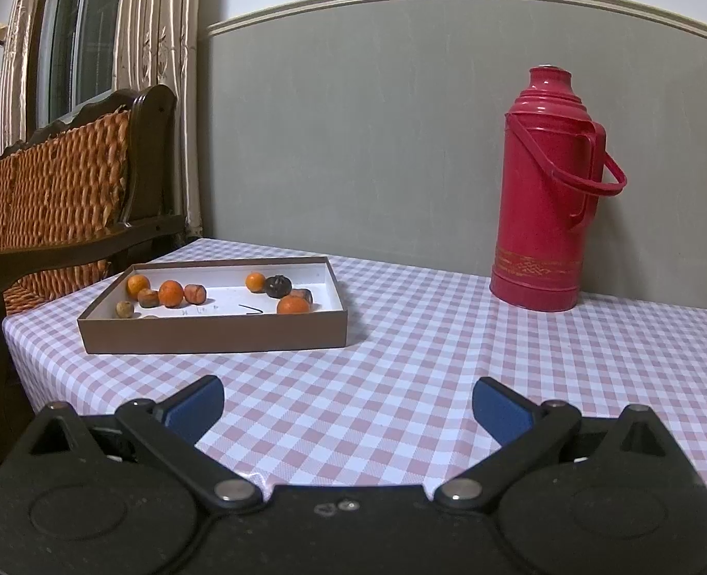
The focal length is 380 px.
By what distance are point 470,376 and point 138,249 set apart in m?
0.74

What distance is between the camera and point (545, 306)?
1.727 feet

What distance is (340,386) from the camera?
36.6 centimetres

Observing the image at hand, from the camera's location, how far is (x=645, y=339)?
1.413ft

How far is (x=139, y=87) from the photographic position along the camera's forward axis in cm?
80.6

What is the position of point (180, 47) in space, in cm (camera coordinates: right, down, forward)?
(-43.1, -60.1, 75.6)

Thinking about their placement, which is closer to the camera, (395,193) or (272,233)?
(395,193)

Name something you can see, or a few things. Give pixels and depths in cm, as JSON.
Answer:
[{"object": "grey wall", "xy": [359, 119], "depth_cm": 71.0}, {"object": "checked cloth", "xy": [436, 352], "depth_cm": 43.1}, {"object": "red flask", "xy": [547, 191], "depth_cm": 47.6}]

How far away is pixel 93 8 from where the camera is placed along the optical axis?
1.08 metres

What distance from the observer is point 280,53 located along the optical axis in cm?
72.7

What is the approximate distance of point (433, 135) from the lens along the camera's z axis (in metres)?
0.66

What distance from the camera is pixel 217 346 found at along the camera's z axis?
410 millimetres

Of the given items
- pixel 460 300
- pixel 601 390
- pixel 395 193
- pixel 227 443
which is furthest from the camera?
pixel 395 193

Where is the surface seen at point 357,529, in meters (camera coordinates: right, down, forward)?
(0.001, 0.035, 0.048)

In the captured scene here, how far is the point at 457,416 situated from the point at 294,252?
0.56 metres

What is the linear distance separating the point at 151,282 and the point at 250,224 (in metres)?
0.37

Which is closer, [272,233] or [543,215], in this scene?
[543,215]

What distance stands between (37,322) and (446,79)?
2.646 feet
